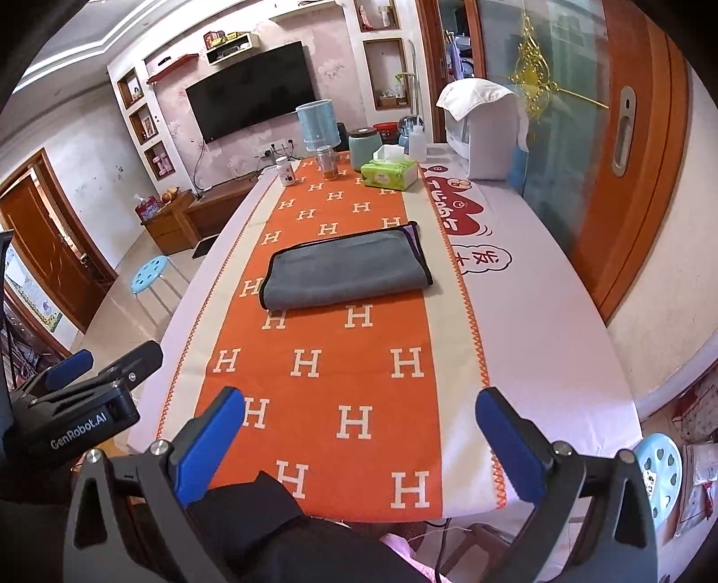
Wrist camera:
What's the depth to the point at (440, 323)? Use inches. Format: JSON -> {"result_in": 15.9}
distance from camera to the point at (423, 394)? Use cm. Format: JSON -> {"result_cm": 33.8}
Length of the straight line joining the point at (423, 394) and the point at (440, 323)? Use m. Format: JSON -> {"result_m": 0.118}
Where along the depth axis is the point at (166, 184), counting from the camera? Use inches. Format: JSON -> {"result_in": 83.3}
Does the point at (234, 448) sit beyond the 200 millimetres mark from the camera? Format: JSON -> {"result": true}
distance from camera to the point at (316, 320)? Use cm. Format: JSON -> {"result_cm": 44.8}
